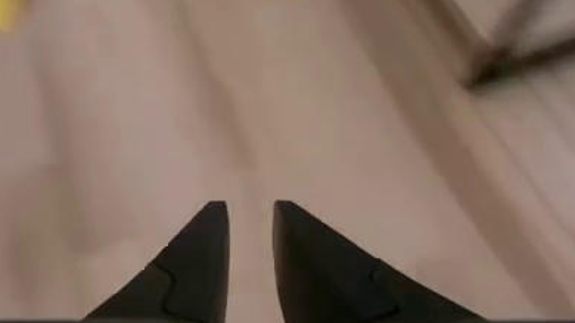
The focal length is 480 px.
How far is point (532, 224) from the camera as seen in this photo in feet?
1.077

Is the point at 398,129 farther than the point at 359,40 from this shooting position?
No

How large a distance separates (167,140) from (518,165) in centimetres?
24.0

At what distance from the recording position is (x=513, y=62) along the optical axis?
0.347 metres

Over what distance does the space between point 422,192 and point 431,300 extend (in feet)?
0.896

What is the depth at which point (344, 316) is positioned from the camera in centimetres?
7.0

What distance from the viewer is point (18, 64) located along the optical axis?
1.197 feet

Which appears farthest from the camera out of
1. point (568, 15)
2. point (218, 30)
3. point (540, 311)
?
point (218, 30)

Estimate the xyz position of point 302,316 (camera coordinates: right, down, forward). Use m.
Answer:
(0.002, 0.027, 0.087)

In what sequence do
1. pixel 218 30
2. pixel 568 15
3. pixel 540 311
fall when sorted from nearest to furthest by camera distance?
pixel 540 311 < pixel 568 15 < pixel 218 30

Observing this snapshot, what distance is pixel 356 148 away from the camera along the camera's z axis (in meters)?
0.345

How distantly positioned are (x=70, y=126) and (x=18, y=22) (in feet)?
0.399

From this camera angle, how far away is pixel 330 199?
0.330 metres

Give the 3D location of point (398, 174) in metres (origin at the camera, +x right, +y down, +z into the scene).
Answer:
(0.073, 0.008, 0.338)

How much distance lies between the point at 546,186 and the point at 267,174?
180mm

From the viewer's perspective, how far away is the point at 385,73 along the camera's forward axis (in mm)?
368

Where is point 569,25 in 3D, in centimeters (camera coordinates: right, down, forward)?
(18.0, -8.8, 33.5)

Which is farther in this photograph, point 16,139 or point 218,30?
point 218,30

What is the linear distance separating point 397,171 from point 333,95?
2.81 inches

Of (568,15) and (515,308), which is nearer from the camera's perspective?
(515,308)

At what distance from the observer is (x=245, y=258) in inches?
12.33

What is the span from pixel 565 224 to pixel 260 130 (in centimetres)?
20.2

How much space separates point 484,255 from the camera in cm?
32.0
